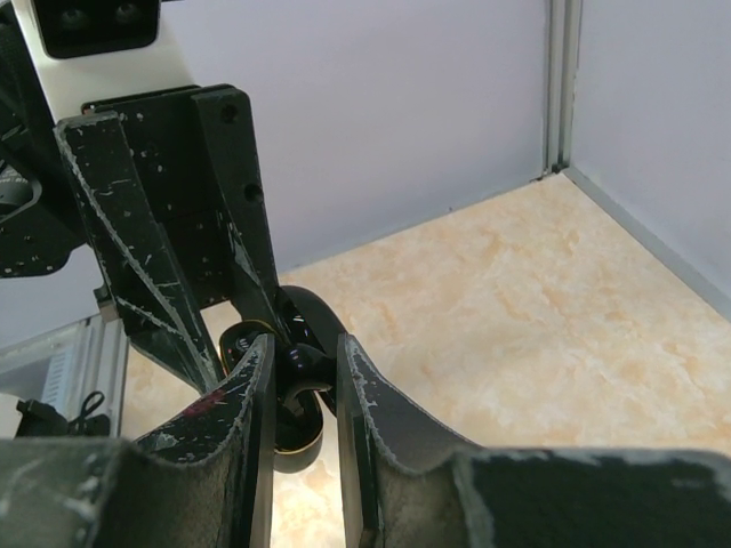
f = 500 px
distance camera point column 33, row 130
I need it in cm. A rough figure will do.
Depth: 23 centimeters.
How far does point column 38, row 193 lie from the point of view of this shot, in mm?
Estimated at 247 millimeters.
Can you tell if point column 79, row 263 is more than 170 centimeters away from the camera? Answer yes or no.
no
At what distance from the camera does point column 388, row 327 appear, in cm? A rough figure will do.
Roughly 64 centimeters.
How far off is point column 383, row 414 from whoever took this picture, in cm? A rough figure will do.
That's 9 centimeters.
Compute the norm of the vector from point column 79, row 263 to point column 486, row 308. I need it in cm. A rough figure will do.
Best guess: 59 centimeters.
